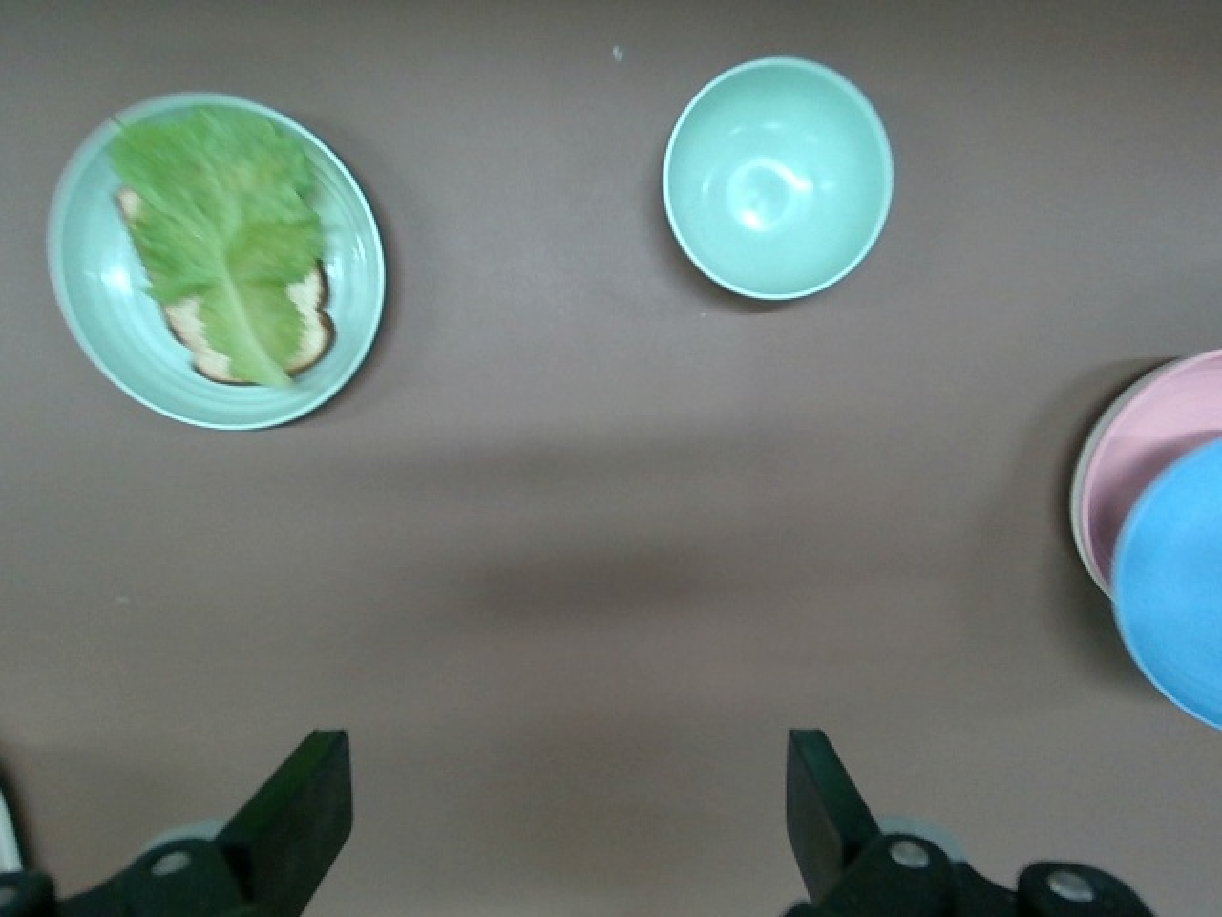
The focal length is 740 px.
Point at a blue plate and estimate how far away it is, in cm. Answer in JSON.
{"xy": [117, 323], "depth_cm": 46.5}
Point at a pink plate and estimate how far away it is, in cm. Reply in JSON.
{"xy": [1169, 411], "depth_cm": 50.2}
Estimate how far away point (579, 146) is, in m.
0.470
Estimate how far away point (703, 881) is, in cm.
56.2
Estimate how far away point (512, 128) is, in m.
0.466
